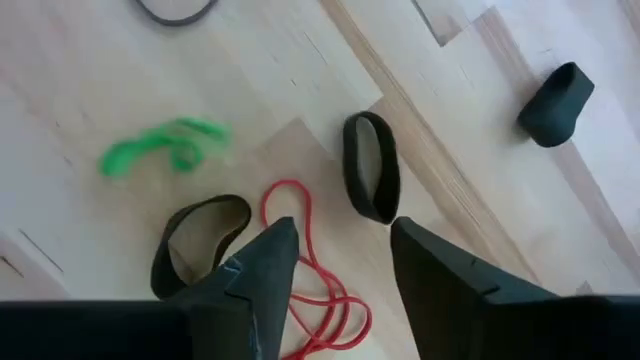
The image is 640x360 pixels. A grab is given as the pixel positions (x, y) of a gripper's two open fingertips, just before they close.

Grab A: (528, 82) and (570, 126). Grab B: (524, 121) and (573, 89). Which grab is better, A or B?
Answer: A

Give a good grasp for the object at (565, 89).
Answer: [[507, 97], [581, 124]]

